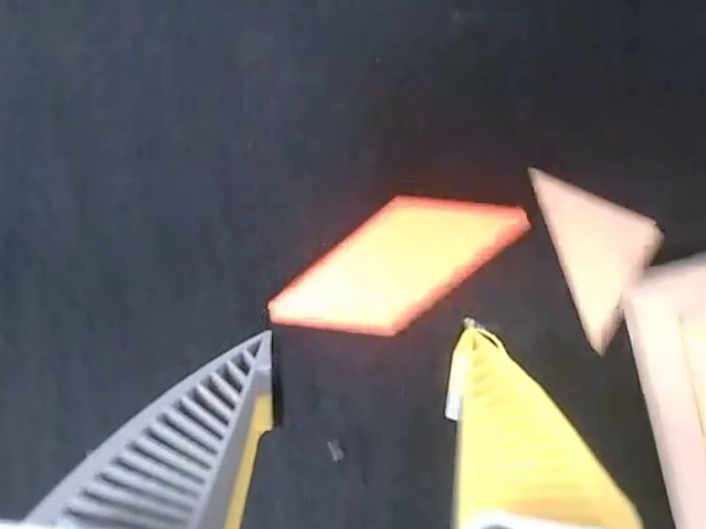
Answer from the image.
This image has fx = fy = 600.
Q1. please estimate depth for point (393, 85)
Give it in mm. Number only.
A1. 158

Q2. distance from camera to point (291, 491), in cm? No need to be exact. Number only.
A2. 17

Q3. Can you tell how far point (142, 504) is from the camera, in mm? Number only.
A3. 81

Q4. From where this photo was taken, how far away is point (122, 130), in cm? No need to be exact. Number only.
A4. 17

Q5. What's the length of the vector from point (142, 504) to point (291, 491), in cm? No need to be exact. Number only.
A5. 10

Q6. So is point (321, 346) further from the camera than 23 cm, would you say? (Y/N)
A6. N.

